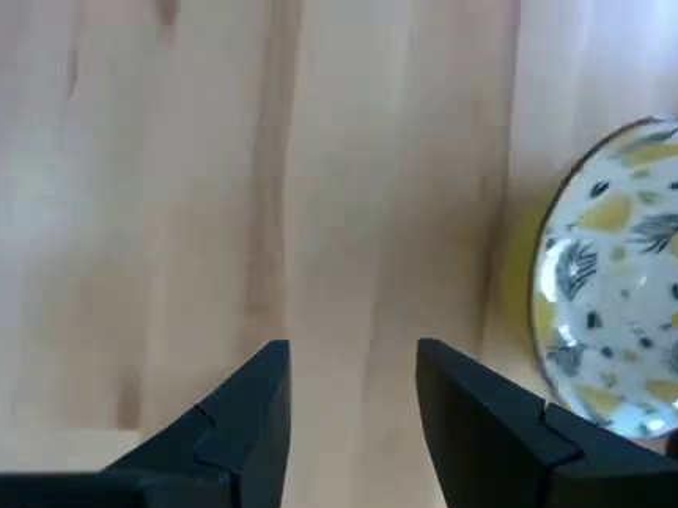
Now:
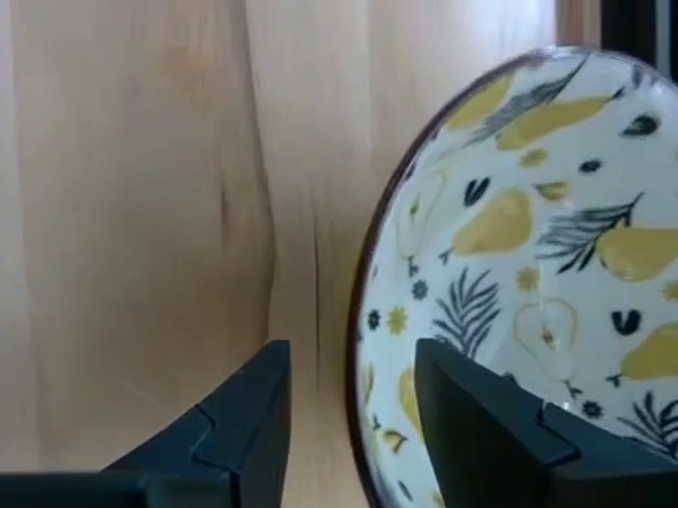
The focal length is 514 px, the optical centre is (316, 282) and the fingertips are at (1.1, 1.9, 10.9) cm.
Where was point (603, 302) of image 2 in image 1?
[667, 276]
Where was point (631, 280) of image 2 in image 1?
out of view
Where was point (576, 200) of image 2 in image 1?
[663, 206]
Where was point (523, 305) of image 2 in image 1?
[611, 271]
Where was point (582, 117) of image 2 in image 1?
[677, 154]
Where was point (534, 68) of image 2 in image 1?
[657, 127]
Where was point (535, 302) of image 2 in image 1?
[620, 270]
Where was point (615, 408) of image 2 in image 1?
[663, 342]
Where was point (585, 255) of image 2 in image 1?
[662, 244]
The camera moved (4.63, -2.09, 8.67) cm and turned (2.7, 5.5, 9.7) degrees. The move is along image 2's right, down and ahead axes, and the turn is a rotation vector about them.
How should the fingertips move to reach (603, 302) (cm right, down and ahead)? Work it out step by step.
Same point in image 1: (667, 276)
Lens distortion: small
Corrected for the turn = (667, 276) rotated by (-2.7, -5.5, -9.7) degrees = (595, 248)
Disparity in y = 248 - 302 = -54 px
Pixels from centre = 248 - 282 = -34 px
Depth = (focal length * move down - pixels from centre * move ahead) / disparity = (514 * (-2.09) - (-34) * 8.67) / (-54) = (-1074.26 - (-294.78)) / (-54) = -779.48 / (-54) = 14.4 cm
Right of the camera = (x - centre x) * depth / focal length = (603 - 316) * 14.4 / 514 = 8.0 cm
Down from the camera = (y - centre y) * depth / focal length = (302 - 282) * 14.4 / 514 = 0.6 cm
From the fingertips = (right, down, depth) - fingertips = (8.0, 0.6, 14.4) - (1.1, 1.9, 10.9) = (6.9, -1.3, 3.5) cm
Between the fingers? no
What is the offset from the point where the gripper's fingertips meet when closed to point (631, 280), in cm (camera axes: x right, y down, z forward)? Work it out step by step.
Same point in image 1: out of view, so can't triangulate
Depth: about 13.5 cm
Right of the camera = (x - centre x) * depth / focal length = (631 - 316) * 13.5 / 514 = 8.3 cm
Down from the camera = (y - centre y) * depth / focal length = (280 - 282) * 13.5 / 514 = -0.1 cm
From the fingertips = (right, down, depth) - fingertips = (8.3, -0.1, 13.5) - (1.1, 1.9, 10.9) = (7.2, -2.0, 2.6) cm
Between the fingers? no
